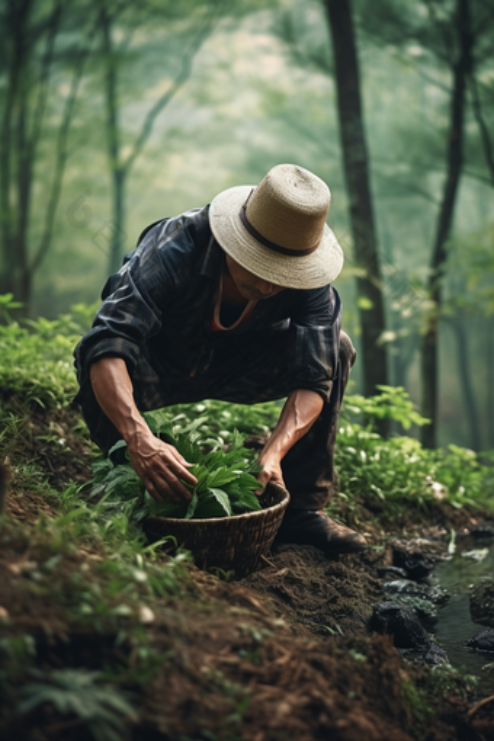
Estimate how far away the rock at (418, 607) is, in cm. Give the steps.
Edge pixels: (386, 593), (434, 624)
Real size ≈ 27.5 cm
Size in the image = √((434 − 386)² + (624 − 593)²) = 57 px
Focal length ≈ 650 px
Distance = focal length × real size ÷ size in the image = 650 × 27.5 ÷ 57 = 313.6 cm
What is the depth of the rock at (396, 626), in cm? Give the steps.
Edge pixels: (373, 607), (427, 643)
Real size ≈ 27.5 cm
Size in the image = √((427 − 373)² + (643 − 607)²) = 65 px
Distance = focal length × real size ÷ size in the image = 650 × 27.5 ÷ 65 = 275.0 cm
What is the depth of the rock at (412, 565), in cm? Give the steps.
Edge pixels: (393, 559), (434, 567)
Real size ≈ 24.2 cm
Size in the image = √((434 − 393)² + (567 − 559)²) = 42 px
Distance = focal length × real size ÷ size in the image = 650 × 24.2 ÷ 42 = 374.5 cm
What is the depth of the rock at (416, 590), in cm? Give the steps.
Edge pixels: (383, 583), (449, 597)
Real size ≈ 35.2 cm
Size in the image = √((449 − 383)² + (597 − 583)²) = 67 px
Distance = focal length × real size ÷ size in the image = 650 × 35.2 ÷ 67 = 341.5 cm
